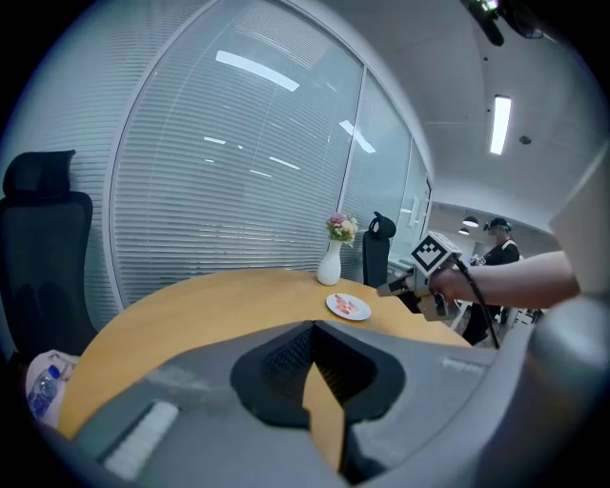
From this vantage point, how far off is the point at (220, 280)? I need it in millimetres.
About 446 millimetres.
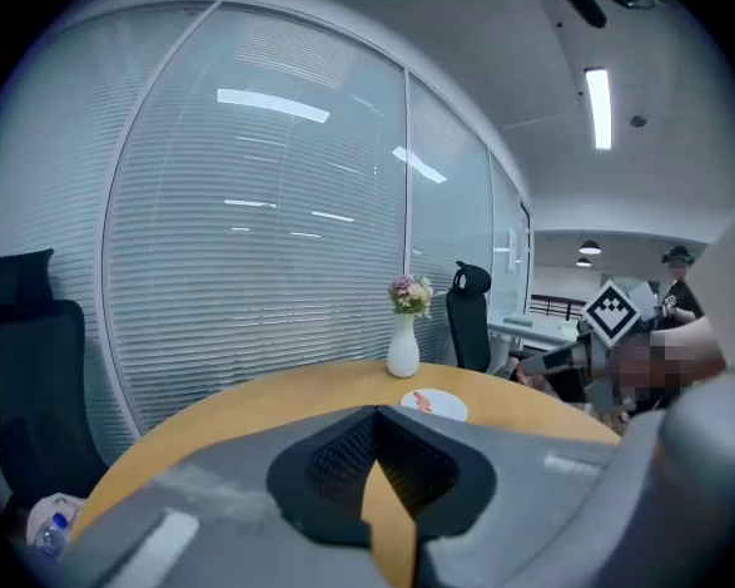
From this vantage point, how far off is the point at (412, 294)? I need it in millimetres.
About 487 millimetres.
